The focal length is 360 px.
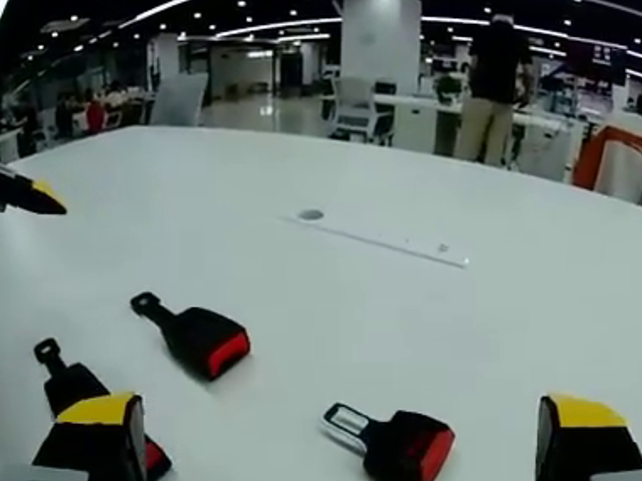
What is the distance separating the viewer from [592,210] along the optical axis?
0.693m

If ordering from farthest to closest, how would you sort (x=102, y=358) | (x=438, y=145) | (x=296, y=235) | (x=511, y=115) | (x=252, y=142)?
(x=438, y=145) → (x=511, y=115) → (x=252, y=142) → (x=296, y=235) → (x=102, y=358)

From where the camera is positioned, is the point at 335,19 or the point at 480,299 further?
the point at 335,19

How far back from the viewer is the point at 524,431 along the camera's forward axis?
219 millimetres

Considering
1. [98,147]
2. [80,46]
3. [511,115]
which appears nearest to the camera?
[98,147]

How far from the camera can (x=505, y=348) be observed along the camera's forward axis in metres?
0.307

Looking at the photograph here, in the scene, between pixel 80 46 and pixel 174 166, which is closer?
pixel 174 166

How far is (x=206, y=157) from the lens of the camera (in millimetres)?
999

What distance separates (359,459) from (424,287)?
237 mm

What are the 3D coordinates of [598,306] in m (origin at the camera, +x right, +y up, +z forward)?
(0.361, -0.084, 0.358)

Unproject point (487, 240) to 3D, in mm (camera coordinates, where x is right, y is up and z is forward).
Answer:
(263, 1, 524)

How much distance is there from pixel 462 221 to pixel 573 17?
20.749 ft

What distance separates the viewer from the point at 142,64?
5.732 m

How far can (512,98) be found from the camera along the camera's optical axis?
226.4 cm

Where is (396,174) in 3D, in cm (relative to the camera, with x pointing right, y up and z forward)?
(18.1, 15.9, 84.1)

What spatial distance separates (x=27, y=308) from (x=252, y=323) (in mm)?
305

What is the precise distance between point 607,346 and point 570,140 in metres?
2.722

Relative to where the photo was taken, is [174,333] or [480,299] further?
[480,299]

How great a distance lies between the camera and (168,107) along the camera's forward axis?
1.704 meters

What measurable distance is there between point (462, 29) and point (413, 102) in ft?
12.670

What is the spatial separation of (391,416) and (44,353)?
336mm

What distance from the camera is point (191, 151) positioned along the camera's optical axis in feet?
3.611

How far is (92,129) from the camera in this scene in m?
4.806
